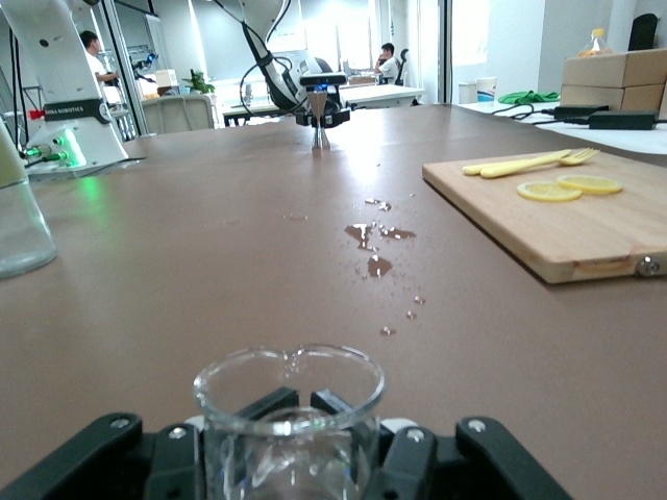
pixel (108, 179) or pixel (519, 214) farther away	pixel (108, 179)
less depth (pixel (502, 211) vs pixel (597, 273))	pixel (597, 273)
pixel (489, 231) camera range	0.362 m
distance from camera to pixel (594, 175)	0.446 m
